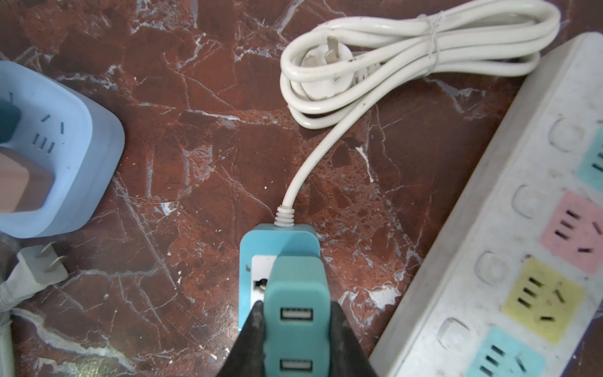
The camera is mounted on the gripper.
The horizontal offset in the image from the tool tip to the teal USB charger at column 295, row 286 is 0.2 centimeters right.
